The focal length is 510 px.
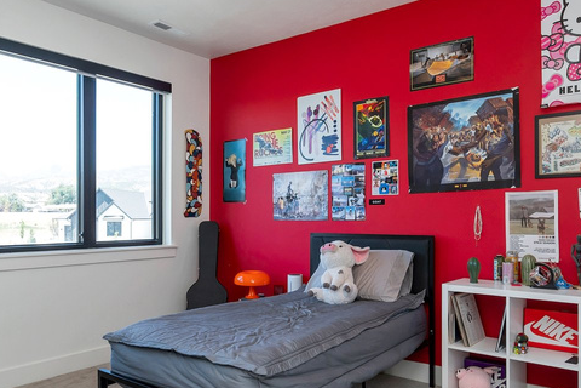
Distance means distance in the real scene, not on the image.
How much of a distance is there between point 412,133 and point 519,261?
118cm

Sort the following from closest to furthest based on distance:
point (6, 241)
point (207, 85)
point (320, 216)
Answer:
point (6, 241) → point (320, 216) → point (207, 85)

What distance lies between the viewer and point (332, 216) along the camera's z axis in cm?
430

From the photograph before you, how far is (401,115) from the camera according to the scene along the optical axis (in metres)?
3.94

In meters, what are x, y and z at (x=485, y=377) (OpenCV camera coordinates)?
(1.19, 1.12, 3.12)

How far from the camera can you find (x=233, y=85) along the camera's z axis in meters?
5.02

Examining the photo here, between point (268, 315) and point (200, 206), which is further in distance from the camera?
point (200, 206)

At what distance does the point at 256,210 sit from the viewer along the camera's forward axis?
188 inches

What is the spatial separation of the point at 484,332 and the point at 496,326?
0.09m

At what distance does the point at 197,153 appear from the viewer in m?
4.96

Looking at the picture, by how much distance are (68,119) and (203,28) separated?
135 centimetres

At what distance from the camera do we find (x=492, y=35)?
352 centimetres

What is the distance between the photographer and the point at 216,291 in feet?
15.3

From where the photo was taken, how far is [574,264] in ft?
10.4

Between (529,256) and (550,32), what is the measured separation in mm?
1407

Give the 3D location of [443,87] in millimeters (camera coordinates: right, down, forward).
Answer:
(1087, -753, 3738)

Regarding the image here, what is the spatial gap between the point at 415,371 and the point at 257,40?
312 centimetres

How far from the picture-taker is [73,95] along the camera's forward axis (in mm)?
4082

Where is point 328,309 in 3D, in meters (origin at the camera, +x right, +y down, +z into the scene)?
(0.23, 0.72, 3.14)

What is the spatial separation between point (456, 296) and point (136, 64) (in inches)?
126

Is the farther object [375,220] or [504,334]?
[375,220]

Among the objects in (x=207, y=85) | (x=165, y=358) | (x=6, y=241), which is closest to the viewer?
(x=165, y=358)
